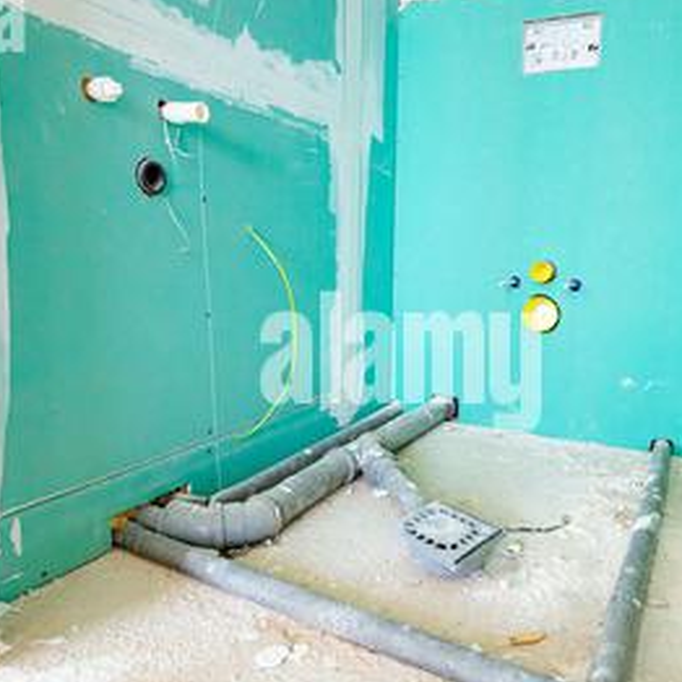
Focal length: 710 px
gripper opening for the green electrical cable: 0.01m
the metal drain cover width estimate: 0.15m
